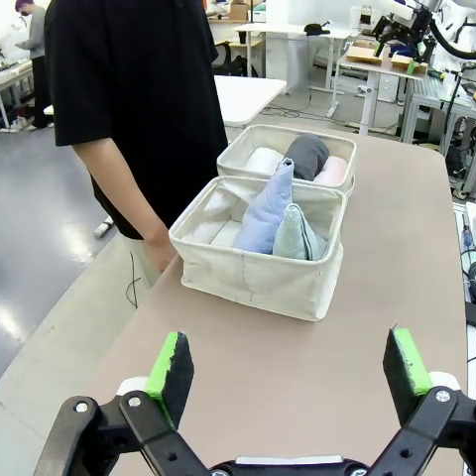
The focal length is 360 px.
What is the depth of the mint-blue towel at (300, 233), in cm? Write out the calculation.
True span ≈ 6.9 cm
Opposite edges: (296, 259), (304, 215)
Span in pixels = √((304 − 296)² + (259 − 215)²) = 45 px
Depth = focal length × true span ÷ span in pixels = 360 × 6.9 ÷ 45 = 55.2 cm
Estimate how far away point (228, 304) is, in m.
0.635
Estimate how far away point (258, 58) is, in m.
3.624
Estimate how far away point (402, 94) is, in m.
3.514
